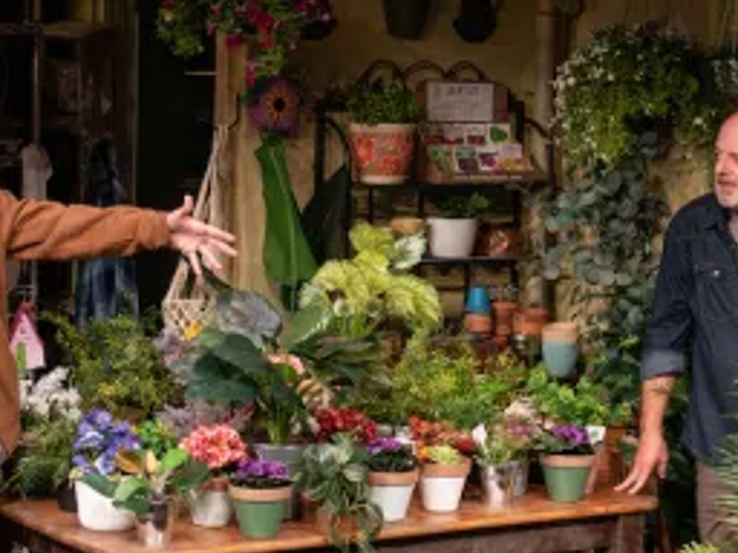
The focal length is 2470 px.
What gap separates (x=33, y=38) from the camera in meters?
9.86

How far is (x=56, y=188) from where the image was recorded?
33.4ft

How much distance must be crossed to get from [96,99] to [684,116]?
8.86ft

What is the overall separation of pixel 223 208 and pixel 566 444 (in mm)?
2621

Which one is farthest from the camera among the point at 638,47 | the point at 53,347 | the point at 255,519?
the point at 53,347

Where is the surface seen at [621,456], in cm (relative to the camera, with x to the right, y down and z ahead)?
(74, 53, 723)

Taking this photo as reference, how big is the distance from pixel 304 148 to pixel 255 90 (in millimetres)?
362

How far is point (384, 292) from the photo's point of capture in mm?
7135

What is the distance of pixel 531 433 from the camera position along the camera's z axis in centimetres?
663

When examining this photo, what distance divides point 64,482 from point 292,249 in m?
2.51

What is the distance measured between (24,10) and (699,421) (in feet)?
13.8

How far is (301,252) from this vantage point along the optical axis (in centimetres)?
875

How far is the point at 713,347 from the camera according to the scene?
22.3ft

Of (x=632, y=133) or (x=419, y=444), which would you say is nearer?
(x=419, y=444)

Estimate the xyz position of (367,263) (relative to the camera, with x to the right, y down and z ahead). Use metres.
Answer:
(0.00, -0.04, 7.17)

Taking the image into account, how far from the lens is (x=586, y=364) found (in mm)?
8730

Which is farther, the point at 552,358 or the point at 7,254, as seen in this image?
the point at 552,358

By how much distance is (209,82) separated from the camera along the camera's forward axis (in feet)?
33.2

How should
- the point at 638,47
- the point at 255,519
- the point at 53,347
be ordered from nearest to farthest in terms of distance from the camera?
the point at 255,519 < the point at 638,47 < the point at 53,347

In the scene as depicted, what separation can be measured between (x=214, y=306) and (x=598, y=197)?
7.98 ft

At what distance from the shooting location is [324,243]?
29.3 feet

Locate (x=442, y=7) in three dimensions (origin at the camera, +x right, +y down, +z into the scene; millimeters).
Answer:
(272, -995, 9160)
